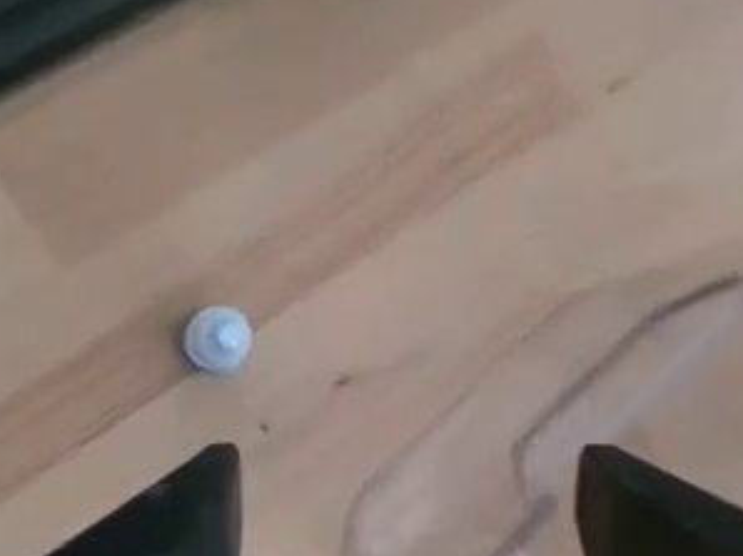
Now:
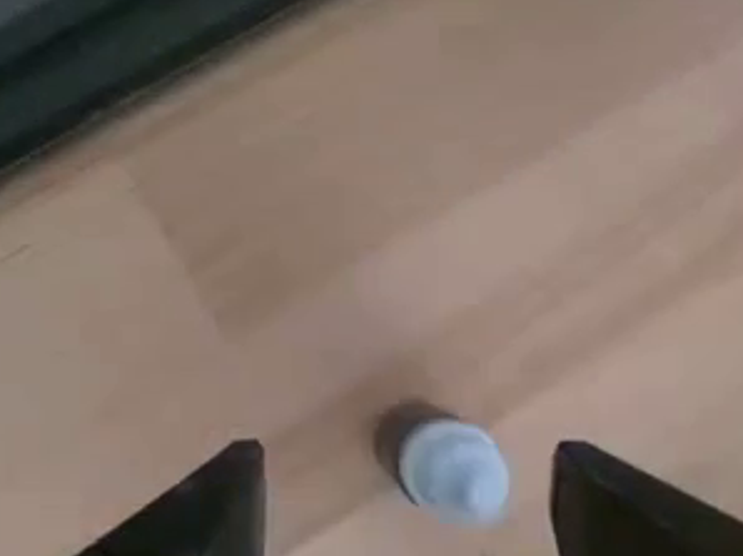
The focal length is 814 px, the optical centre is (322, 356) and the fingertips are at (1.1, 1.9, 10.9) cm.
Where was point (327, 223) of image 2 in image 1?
[132, 188]
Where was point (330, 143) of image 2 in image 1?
[130, 132]
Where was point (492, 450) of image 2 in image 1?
[248, 332]
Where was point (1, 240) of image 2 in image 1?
out of view
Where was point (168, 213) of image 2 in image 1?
[14, 182]
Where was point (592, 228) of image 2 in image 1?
[322, 188]
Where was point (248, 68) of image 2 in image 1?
[67, 76]
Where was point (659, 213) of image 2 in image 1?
[369, 176]
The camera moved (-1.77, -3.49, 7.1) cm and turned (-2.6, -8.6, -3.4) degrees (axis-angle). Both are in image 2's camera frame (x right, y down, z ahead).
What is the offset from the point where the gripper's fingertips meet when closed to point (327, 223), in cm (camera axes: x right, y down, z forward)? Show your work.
Match in image 1: (132, 188)
Lens distortion: small
Without the rotation = (132, 188) rotated by (2.6, 8.6, 3.4) degrees = (267, 146)
Parallax in y = 146 - 223 = -77 px
Pixels from centre = 146 - 356 = -210 px
Depth = (focal length × move down - pixels from centre × move ahead) / parallax = (814 × (-3.49) - (-210) × 7.1) / (-77) = (-2840.86 - (-1491)) / (-77) = -1349.86 / (-77) = 17.5 cm
Right of the camera = (x - centre x) × depth / focal length = (327 - 322) × 17.5 / 814 = 0.1 cm
Down from the camera = (y - centre y) × depth / focal length = (223 - 356) × 17.5 / 814 = -2.9 cm
From the fingertips = (right, down, depth) - fingertips = (0.1, -2.9, 17.5) - (1.1, 1.9, 10.9) = (-1.0, -4.8, 6.6) cm
Is that point where the fingertips would close? no
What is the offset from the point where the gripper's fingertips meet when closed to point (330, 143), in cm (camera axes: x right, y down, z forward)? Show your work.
Match in image 1: (130, 132)
Lens distortion: small
Without the rotation = (130, 132) rotated by (2.6, 8.6, 3.4) degrees = (268, 90)
Parallax in x = 268 - 330 = -62 px
Pixels from centre = 268 - 322 = -54 px
Depth = (focal length × move right - pixels from centre × move ahead) / parallax = (814 × (-1.77) - (-54) × 7.1) / (-62) = (-1440.78 - (-383.4)) / (-62) = -1057.38 / (-62) = 17.1 cm
Right of the camera = (x - centre x) × depth / focal length = (330 - 322) × 17.1 / 814 = 0.2 cm
Down from the camera = (y - centre y) × depth / focal length = (143 - 356) × 17.1 / 814 = -4.5 cm
From the fingertips = (right, down, depth) - fingertips = (0.2, -4.5, 17.1) - (1.1, 1.9, 10.9) = (-0.9, -6.4, 6.2) cm
Is that point where the fingertips would close? no
